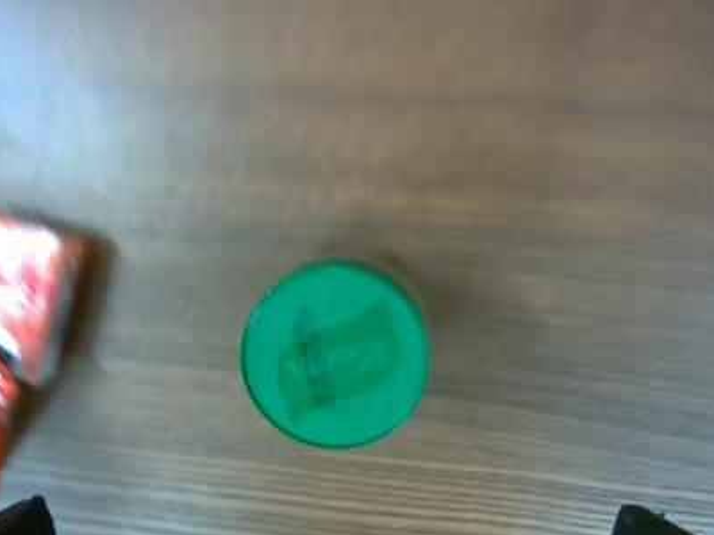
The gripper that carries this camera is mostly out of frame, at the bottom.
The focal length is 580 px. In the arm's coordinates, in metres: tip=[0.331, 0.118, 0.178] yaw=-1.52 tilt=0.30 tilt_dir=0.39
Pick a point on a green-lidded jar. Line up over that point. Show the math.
Green-lidded jar: pixel (338, 332)
Where the gripper would land: (361, 379)
Gap right in the image ~ -0.007 m
Gap up in the image ~ 0.016 m
Image right, in the arm's axes = (cos(yaw), sin(yaw)) = (cos(-1.52), sin(-1.52)) = (0.051, -0.999)
Image up, in the arm's axes = (-sin(yaw), cos(yaw)) = (0.999, 0.051)
Move = gap right * image right + gap up * image up = -0.007 * (0.051, -0.999) + 0.016 * (0.999, 0.051) = (0.016, 0.008) m
Target = tip + move = (0.331, 0.118) + (0.016, 0.008) = (0.347, 0.126) m
Distance to move = sqrt(0.016**2 + 0.008**2) = 0.018 m
Lined up already (within 0.02 m)? 0.018 < 0.02, so yes
